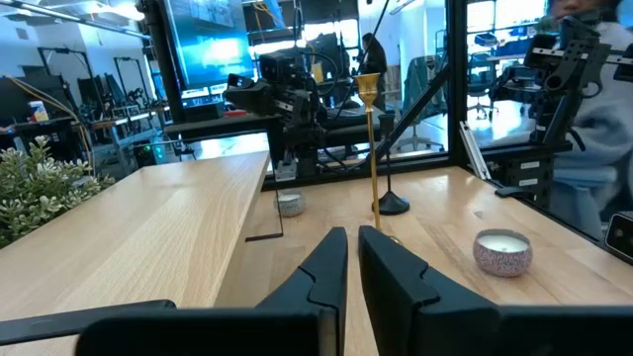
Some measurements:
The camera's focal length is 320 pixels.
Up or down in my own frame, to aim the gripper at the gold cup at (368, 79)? up
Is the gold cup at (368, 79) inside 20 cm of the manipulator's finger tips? no
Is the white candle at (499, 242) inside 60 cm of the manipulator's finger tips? yes
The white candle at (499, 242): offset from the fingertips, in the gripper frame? 21.0 cm to the right, 14.8 cm down and 24.3 cm forward
